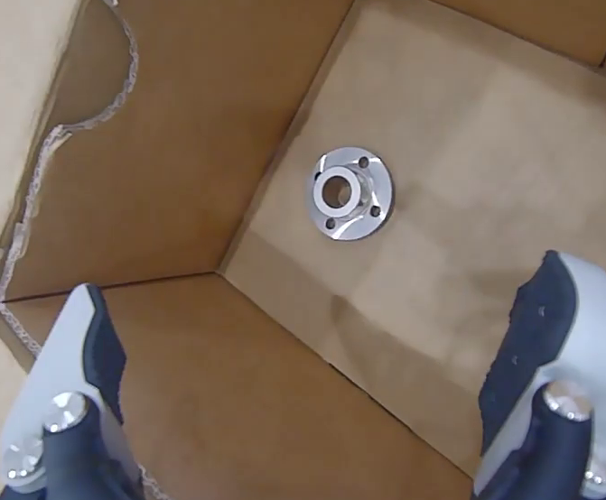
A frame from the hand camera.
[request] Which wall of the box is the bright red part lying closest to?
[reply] The part in the box is silver, not bright red.
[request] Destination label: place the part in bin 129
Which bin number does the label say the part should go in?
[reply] The label says the part should go in bin 129.
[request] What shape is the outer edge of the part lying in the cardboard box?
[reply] Round
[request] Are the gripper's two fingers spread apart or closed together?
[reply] Spread apart
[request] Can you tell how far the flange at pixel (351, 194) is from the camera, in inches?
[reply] The depth is 9.6 in.
